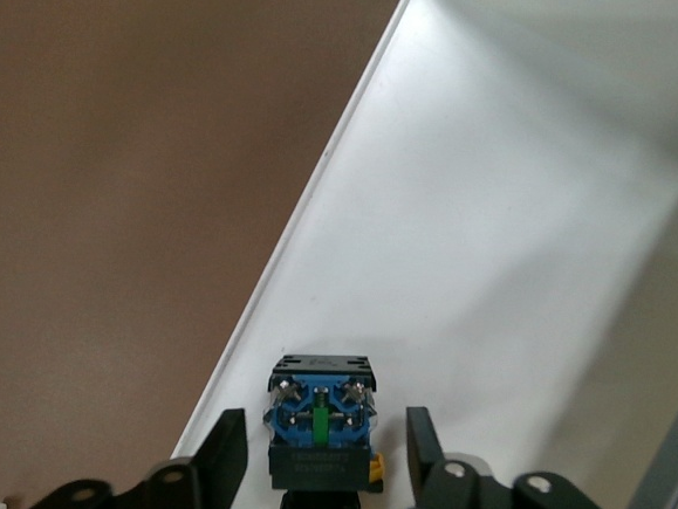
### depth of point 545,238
0.278 meters

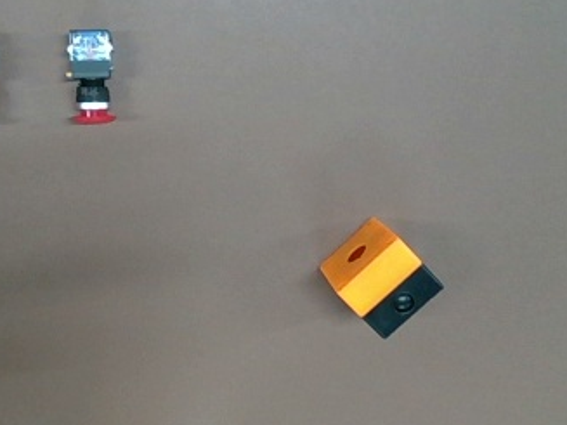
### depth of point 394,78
0.630 meters

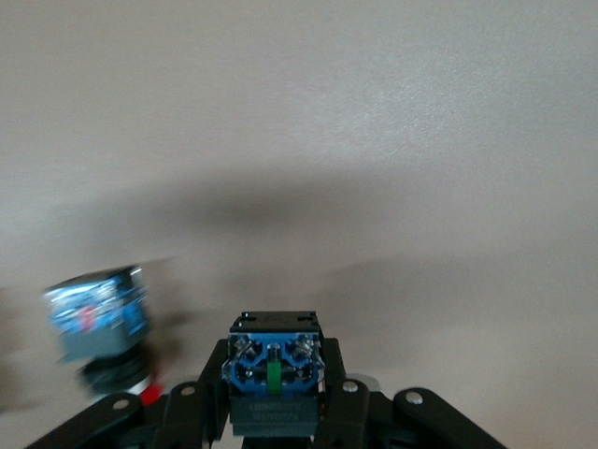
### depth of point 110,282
0.186 meters

